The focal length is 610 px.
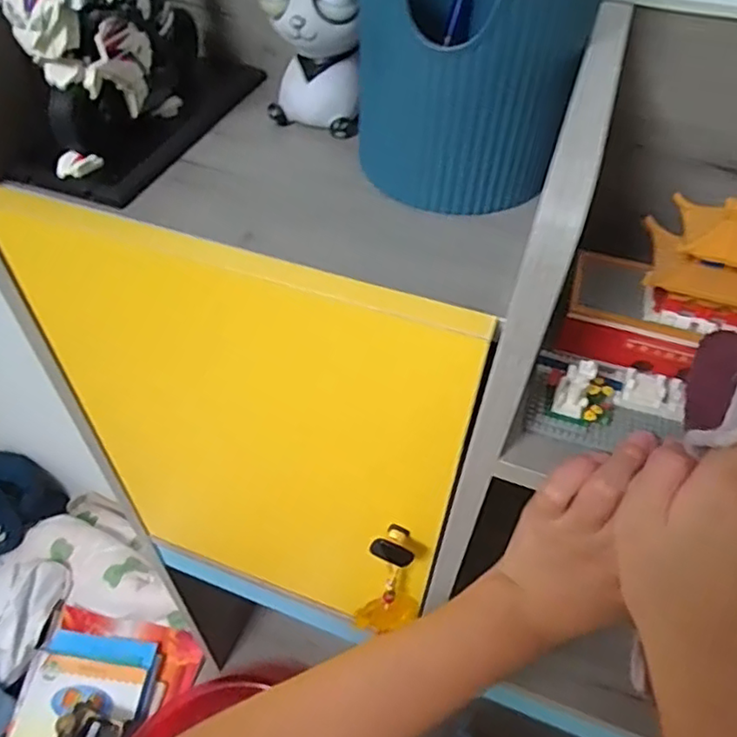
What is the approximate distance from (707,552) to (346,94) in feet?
1.010

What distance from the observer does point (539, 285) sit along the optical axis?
235 mm

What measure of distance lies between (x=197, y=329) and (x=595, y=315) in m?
0.501

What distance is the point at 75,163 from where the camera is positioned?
32.6 centimetres

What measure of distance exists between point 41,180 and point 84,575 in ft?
3.310

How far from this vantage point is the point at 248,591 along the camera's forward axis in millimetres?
767

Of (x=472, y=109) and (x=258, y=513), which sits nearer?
(x=472, y=109)

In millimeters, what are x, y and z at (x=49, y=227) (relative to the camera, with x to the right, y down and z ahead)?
(-228, -101, 424)

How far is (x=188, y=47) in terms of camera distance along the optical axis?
0.390 meters

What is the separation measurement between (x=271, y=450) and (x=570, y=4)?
0.737 metres

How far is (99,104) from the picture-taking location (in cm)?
32.3

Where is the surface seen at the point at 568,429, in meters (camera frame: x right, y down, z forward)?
(0.108, 0.033, 0.336)

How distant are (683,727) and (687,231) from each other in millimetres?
233

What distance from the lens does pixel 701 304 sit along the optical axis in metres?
0.334

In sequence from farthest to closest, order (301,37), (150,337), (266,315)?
1. (266,315)
2. (150,337)
3. (301,37)

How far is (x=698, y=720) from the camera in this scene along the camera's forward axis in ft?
0.880

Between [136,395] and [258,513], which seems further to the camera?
[258,513]

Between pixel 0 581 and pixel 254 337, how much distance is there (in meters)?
0.728

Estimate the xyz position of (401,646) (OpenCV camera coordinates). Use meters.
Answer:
(0.017, 0.142, 0.321)

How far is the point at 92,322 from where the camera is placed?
57.2 centimetres

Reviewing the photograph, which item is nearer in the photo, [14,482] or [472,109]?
[472,109]

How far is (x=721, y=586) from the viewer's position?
26.3 centimetres

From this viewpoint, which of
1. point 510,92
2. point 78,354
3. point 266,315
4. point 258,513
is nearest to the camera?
point 510,92
